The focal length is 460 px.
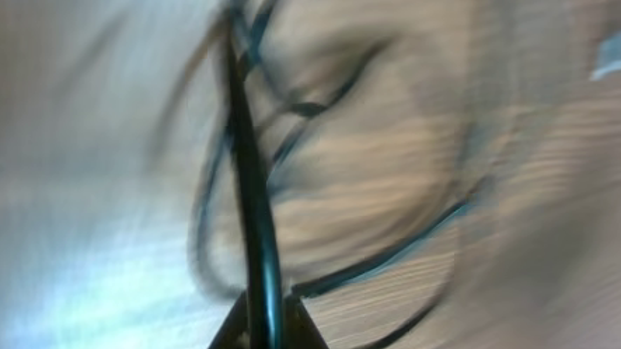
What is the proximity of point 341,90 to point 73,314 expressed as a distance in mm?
153

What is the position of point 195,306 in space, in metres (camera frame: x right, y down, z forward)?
(-0.055, 0.063, 0.216)

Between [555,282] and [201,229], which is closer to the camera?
[201,229]

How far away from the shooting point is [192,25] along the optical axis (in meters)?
0.170

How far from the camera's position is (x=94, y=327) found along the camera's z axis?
19.5cm

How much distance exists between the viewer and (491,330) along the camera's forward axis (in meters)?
0.337

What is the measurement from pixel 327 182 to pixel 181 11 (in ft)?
0.344

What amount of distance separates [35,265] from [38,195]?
0.030 metres

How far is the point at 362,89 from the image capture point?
0.216m

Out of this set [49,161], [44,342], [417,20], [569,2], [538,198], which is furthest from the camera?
[538,198]

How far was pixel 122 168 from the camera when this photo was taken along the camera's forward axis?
0.581 ft

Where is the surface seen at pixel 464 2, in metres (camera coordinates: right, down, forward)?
(0.075, -0.085, 0.226)

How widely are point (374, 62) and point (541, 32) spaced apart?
0.110 metres

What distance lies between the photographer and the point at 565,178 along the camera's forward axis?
12.36 inches

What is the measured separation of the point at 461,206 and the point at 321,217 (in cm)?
9.5

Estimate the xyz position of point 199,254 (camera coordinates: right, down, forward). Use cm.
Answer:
(-5.1, 3.7, 20.7)

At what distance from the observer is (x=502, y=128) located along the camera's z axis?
270 millimetres

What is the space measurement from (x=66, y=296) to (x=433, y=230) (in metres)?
0.195

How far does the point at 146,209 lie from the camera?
0.616 feet

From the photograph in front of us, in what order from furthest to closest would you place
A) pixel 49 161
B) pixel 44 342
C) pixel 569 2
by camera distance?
pixel 569 2 → pixel 44 342 → pixel 49 161

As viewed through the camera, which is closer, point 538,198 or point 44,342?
point 44,342

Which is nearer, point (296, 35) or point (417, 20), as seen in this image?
point (296, 35)

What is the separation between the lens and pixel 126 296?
198 millimetres
